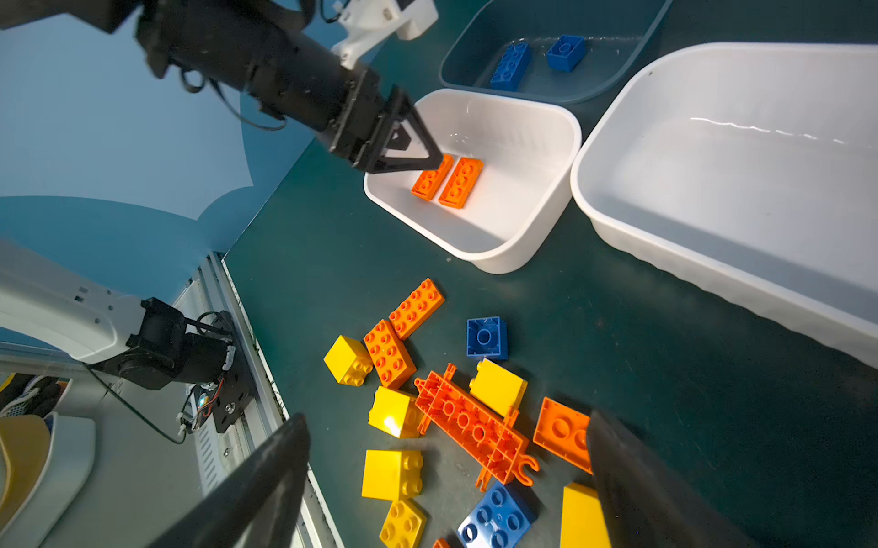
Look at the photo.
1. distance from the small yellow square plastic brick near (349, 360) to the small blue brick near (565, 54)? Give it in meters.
0.421 meters.
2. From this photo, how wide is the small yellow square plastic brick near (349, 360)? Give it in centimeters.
5.2 centimeters.
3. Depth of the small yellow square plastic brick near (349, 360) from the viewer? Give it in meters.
0.333 meters.
